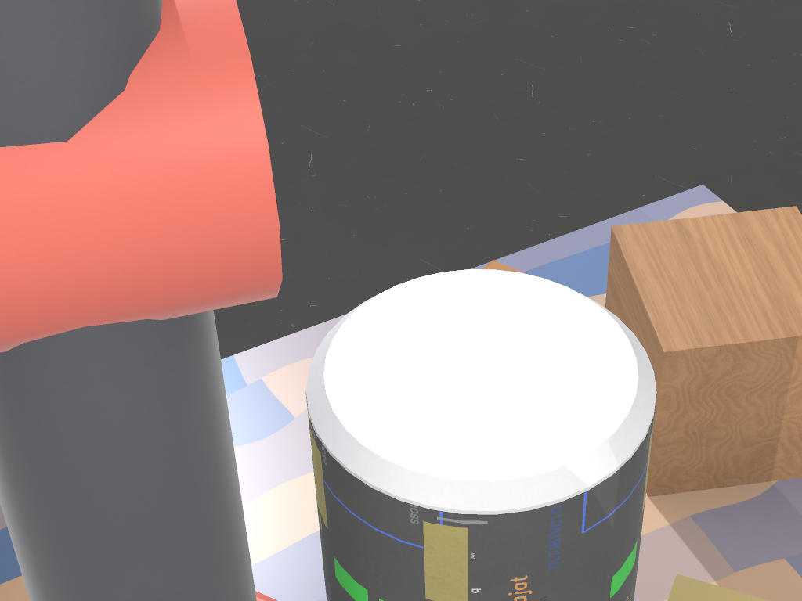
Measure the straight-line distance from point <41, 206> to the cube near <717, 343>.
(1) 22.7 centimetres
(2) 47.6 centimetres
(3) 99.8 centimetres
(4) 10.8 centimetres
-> 1
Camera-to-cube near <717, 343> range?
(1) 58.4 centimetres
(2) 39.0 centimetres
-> 2
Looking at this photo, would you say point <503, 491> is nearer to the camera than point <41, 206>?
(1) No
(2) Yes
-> 1
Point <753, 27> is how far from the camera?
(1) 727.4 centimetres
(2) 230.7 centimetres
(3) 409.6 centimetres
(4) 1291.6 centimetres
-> 2
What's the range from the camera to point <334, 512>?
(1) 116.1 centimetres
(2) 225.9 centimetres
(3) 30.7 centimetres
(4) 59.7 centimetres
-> 3
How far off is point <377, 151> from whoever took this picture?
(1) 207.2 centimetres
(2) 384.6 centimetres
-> 1
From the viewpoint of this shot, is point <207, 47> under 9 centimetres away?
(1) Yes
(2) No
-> 2
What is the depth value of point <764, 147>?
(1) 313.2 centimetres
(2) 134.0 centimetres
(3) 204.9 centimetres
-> 3
